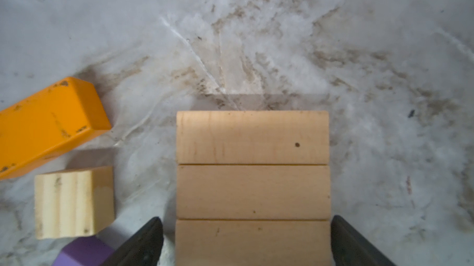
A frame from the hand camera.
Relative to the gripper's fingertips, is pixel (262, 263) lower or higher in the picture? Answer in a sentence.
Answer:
Pixel (262, 263) is lower in the picture.
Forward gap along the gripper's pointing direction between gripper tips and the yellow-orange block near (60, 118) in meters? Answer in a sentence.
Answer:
It's 0.020 metres.
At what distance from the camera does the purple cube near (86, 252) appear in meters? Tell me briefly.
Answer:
Roughly 0.090 metres.
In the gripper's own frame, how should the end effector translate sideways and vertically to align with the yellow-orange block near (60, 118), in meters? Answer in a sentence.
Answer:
The in-plane displacement from the gripper axis to the yellow-orange block near (60, 118) amounts to 0.092 metres left and 0.051 metres up.
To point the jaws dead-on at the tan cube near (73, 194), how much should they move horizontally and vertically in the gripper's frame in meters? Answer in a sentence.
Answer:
Slide 0.084 metres left and 0.020 metres up.
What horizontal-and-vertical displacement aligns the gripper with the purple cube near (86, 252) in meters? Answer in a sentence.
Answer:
The move is 0.081 metres left and 0.008 metres down.
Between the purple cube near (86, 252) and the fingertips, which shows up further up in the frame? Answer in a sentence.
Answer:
The fingertips are further up in the frame.
